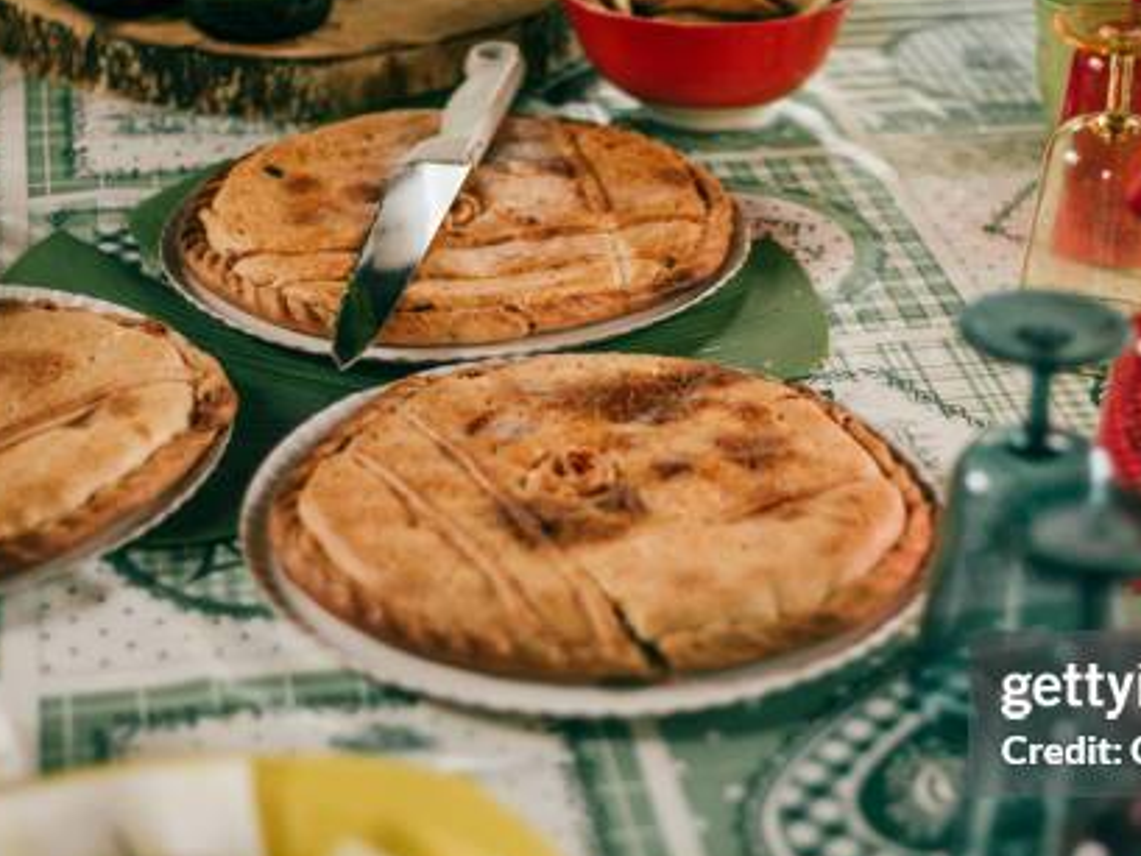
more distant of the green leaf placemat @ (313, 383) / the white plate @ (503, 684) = The green leaf placemat.
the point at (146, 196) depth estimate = 176 centimeters.
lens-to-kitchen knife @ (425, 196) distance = 164 centimeters.
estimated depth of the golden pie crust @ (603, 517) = 140 centimeters.
